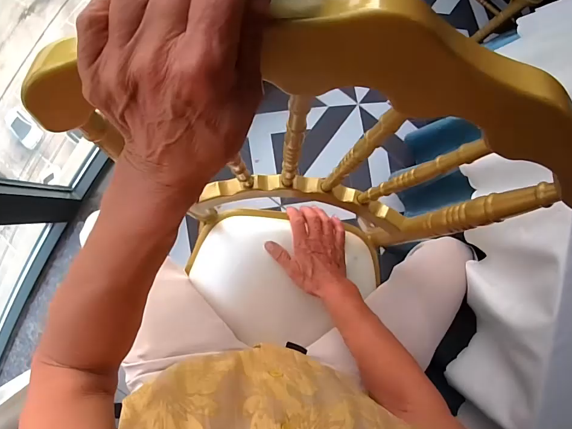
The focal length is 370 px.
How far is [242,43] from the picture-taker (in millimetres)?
161

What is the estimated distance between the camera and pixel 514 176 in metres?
0.594

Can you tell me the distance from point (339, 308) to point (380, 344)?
0.281ft

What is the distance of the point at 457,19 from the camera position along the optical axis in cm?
111.5

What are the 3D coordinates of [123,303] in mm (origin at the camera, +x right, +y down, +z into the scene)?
(-114, 61, 235)

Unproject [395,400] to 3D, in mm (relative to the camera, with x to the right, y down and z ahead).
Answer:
(143, 233, 414)

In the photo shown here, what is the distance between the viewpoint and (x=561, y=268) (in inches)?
14.40

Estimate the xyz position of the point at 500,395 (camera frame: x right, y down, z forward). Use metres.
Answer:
(0.344, 0.272, 0.459)

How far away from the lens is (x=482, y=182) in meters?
0.628

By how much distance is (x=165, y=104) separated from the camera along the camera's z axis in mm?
162

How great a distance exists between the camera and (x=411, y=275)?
2.104ft

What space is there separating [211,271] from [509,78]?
0.536 m

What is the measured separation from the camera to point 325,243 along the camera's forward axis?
597 millimetres

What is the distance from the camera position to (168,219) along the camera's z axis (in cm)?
22.1

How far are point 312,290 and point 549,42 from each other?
2.165 feet
